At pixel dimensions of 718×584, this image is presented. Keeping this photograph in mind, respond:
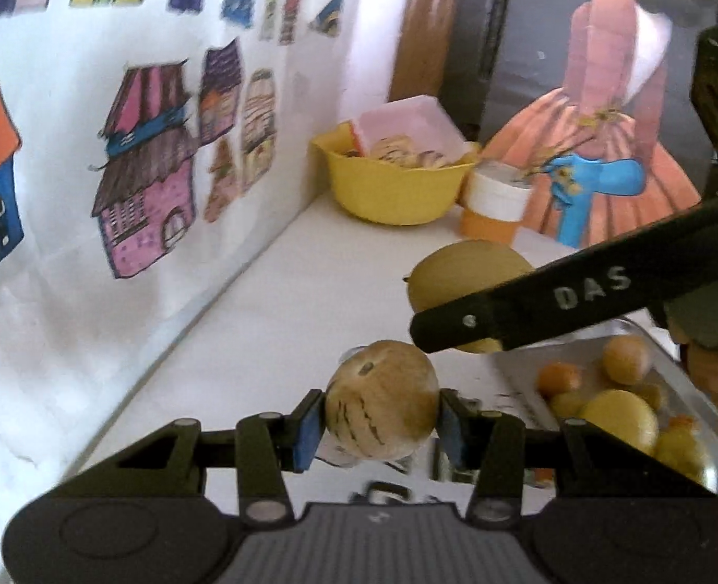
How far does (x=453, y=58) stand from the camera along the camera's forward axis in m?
0.670

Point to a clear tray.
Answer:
[713,425]

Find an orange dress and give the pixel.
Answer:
(607,115)

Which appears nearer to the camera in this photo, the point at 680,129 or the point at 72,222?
the point at 72,222

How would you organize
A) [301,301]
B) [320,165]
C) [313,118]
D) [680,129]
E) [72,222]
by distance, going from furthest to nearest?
1. [680,129]
2. [320,165]
3. [313,118]
4. [301,301]
5. [72,222]

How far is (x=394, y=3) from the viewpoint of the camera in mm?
467

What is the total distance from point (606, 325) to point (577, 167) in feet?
1.742

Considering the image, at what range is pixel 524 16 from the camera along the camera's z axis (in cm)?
58.2

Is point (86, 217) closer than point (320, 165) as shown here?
Yes

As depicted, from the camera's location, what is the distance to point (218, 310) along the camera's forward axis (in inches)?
11.70

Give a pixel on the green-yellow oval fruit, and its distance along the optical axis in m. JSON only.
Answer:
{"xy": [461, 271], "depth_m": 0.165}

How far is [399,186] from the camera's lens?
422mm

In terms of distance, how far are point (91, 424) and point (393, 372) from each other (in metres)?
0.178

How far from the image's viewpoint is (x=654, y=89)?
1.870 feet

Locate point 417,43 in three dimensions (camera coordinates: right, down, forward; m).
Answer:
(0.083, -0.372, 0.488)

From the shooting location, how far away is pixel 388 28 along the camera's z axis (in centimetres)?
49.0

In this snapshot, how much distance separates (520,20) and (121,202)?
791mm

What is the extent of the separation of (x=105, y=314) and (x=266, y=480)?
0.496 ft

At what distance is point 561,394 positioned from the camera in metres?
0.243

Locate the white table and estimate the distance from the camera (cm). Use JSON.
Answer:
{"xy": [294, 277], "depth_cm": 35.8}

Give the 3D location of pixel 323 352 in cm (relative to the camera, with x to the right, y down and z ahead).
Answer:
(-2.6, 4.4, 27.9)
